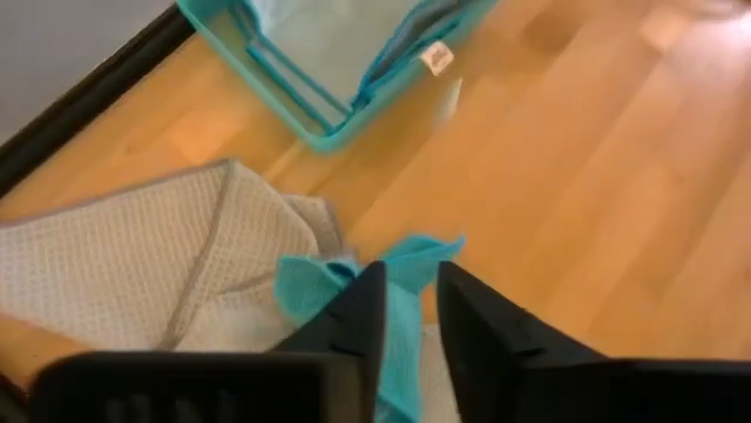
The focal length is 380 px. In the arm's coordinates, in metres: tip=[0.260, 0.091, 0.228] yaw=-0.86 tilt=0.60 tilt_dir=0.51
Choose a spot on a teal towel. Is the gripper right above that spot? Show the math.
Teal towel: pixel (311, 280)
Where the gripper would land: (355, 298)
Error right in the picture ≈ -0.036 m
Error up in the picture ≈ 0.011 m
Picture right, in the arm's axes = (cos(yaw), sin(yaw)) = (cos(-0.86), sin(-0.86)) = (0.652, -0.758)
Picture up, in the arm's axes = (-sin(yaw), cos(yaw)) = (0.758, 0.652)
Move = error right · picture right + error up · picture up = -0.036 · (0.652, -0.758) + 0.011 · (0.758, 0.652) = (-0.015, 0.034) m
New position = tip + move = (0.260, 0.091) + (-0.015, 0.034) = (0.245, 0.125) m
Distance to move = √((-0.015)² + 0.034²) = 0.037 m
Lined up (within 0.02 m)? 0.037 ≥ 0.02, so no
